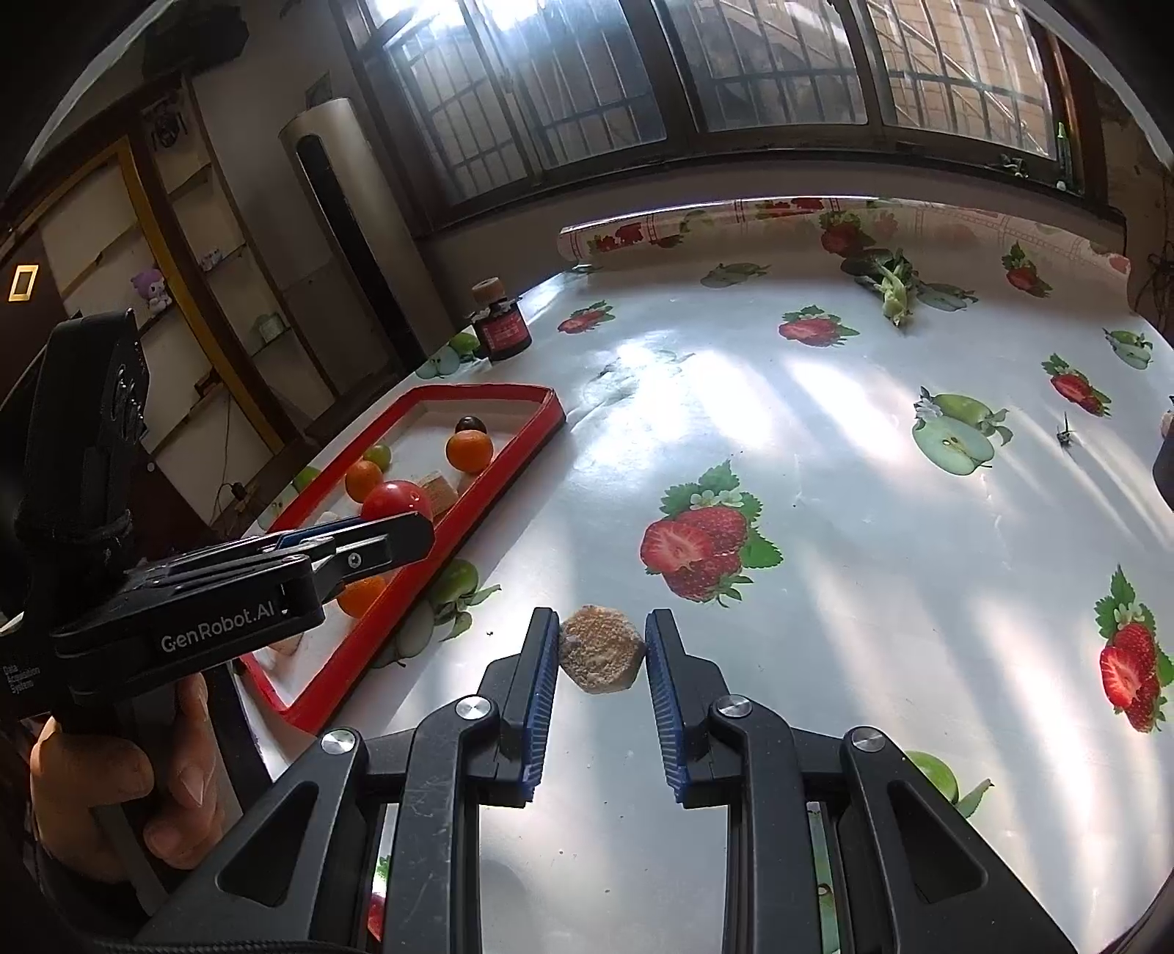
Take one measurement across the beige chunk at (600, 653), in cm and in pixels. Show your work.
True span: about 2.4 cm
Endpoints: (595, 694), (607, 607)
Span in pixels = sqrt((607 - 595)^2 + (694 - 607)^2) = 88 px
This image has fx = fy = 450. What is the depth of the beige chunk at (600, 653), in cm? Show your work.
Depth = focal length * true span / span in pixels = 450 * 2.4 / 88 = 12.3 cm
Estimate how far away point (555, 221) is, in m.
1.482
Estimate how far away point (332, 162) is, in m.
1.223
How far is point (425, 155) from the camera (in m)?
1.596
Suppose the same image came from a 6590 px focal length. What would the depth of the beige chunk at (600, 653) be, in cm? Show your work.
Depth = focal length * true span / span in pixels = 6590 * 2.4 / 88 = 179.7 cm
